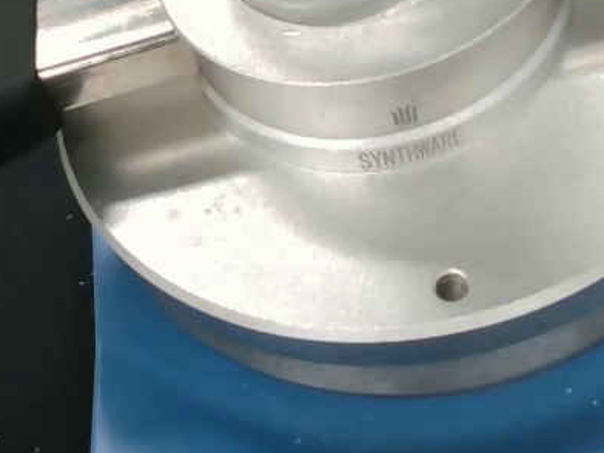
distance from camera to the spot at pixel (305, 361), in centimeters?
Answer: About 18.3 centimeters from the camera.
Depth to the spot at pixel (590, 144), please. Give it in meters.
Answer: The depth is 0.173 meters.
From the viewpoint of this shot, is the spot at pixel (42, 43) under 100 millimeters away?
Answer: no
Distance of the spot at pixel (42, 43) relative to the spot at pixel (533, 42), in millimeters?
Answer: I get 94 millimeters.
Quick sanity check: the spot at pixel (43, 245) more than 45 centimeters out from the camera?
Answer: no
